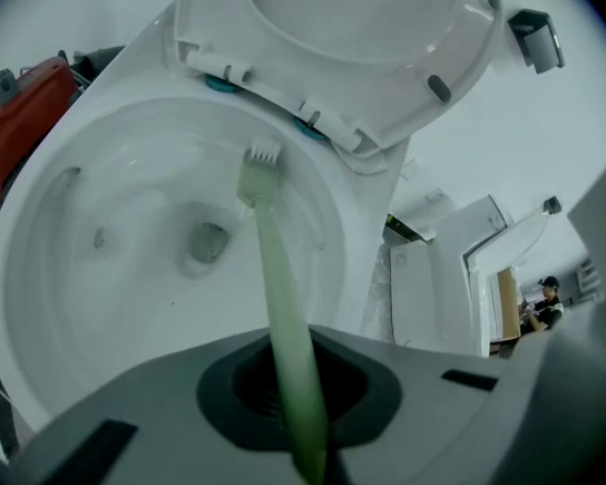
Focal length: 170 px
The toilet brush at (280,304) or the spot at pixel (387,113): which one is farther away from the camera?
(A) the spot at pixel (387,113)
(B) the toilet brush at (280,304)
A

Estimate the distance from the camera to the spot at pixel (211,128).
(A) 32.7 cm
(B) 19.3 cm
B

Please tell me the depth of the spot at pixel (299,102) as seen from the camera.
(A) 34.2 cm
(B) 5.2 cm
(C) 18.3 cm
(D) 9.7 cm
C

